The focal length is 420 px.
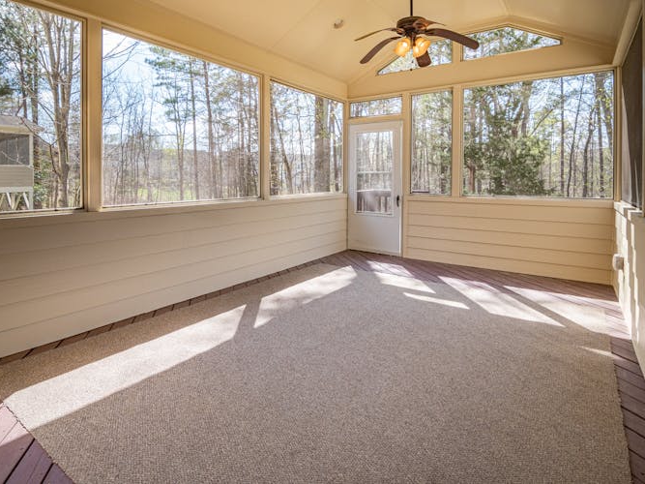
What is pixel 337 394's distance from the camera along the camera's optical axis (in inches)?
95.3

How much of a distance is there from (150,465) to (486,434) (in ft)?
5.07

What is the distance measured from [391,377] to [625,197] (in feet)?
11.5

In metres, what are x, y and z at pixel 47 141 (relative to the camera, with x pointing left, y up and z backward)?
(2.05, 0.75, -3.11)

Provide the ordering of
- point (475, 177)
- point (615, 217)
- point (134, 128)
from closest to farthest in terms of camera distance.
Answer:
1. point (134, 128)
2. point (615, 217)
3. point (475, 177)

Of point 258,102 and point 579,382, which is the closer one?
point 579,382

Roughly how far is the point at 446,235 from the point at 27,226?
16.2 ft

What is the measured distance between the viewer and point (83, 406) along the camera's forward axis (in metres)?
2.27

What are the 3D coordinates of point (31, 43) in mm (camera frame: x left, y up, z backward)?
(2084, 1423, -2979)

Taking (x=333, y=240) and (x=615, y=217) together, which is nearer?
(x=615, y=217)

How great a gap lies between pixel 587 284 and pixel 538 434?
3.59 metres

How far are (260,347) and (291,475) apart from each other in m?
1.39

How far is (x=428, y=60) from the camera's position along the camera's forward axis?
3.86m

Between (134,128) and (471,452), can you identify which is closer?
(471,452)

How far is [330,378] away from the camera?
262 centimetres

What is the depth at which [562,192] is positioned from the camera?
5168mm

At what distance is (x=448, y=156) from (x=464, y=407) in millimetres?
4287

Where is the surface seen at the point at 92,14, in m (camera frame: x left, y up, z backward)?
(1.80, 1.78, -3.26)

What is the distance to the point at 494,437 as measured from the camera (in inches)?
79.9

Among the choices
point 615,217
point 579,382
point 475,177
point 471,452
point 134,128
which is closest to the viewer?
point 471,452

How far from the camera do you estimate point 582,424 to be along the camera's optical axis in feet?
7.05

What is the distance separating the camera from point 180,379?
8.41 ft

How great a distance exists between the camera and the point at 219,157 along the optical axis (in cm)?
457
